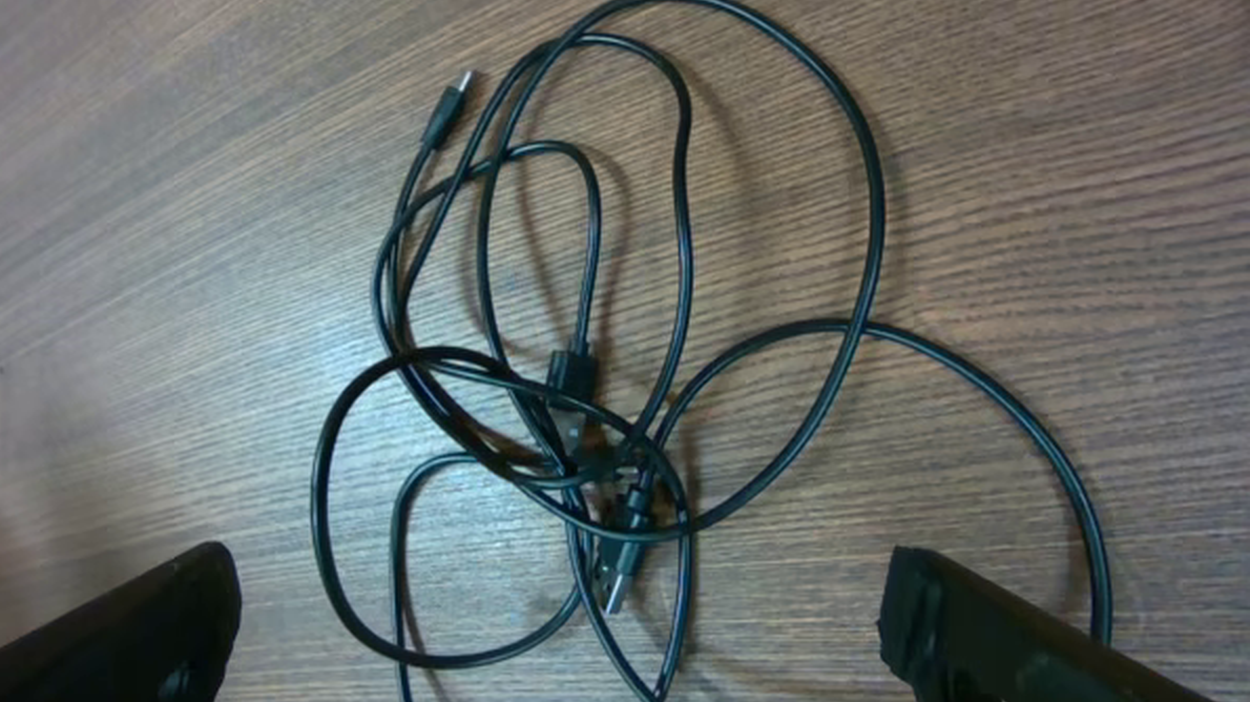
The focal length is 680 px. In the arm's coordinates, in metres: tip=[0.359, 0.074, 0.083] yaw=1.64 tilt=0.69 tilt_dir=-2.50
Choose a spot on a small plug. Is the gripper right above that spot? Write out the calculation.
Small plug: pixel (444, 118)
Where the gripper would land: (712, 512)
Gap right in the picture ≈ -0.088 m
Gap up in the picture ≈ 0.122 m
Picture right, in the arm's axes = (cos(yaw), sin(yaw)) = (cos(1.64), sin(1.64)) = (-0.069, 0.998)
Picture up, in the arm's axes = (-sin(yaw), cos(yaw)) = (-0.998, -0.069)
Move = gap right × picture right + gap up × picture up = -0.088 × (-0.069, 0.998) + 0.122 × (-0.998, -0.069) = (-0.116, -0.096) m
Goal = tip + move = (0.359, 0.074) + (-0.116, -0.096) = (0.243, -0.022) m
Distance to move = √((-0.116)² + (-0.096)²) = 0.151 m
Lined up (within 0.02 m)? 0.151 ≥ 0.02, so no
